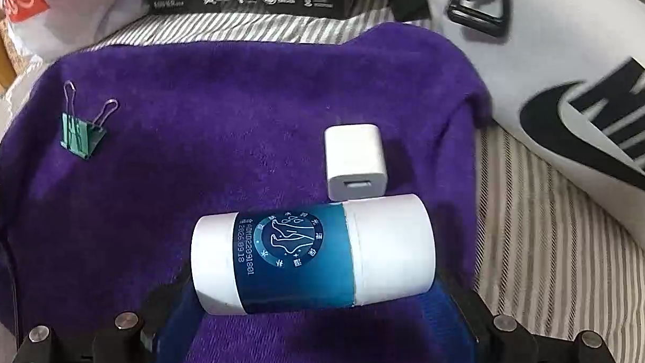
Q: If pixel size alone were used to judge real size, would that method underestimate or overestimate the white charger relative to the bottle near (352,253)?
A: underestimate B: overestimate
A: A
Q: Which of the white charger or the bottle near (352,253) would a ball rolled straight from the camera at constant speed hit first, if aimed at each in turn?
A: the white charger B: the bottle
A: B
